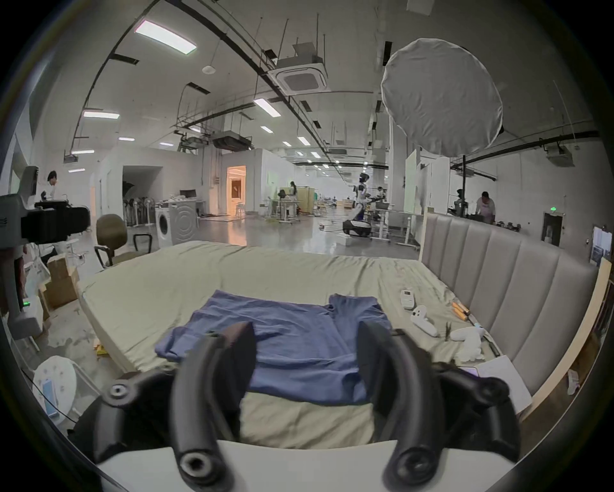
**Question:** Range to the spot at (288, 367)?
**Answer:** 0.36 m.

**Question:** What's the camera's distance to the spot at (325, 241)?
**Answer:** 3.72 m.

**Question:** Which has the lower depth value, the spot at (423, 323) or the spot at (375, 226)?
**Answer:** The spot at (423, 323).

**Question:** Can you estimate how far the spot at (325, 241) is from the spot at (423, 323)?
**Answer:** 3.26 m.

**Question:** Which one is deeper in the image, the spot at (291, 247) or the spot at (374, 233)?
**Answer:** The spot at (374, 233).

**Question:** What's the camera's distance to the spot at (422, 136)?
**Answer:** 0.96 m.

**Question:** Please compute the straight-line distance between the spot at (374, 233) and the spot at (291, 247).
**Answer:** 2.39 m.

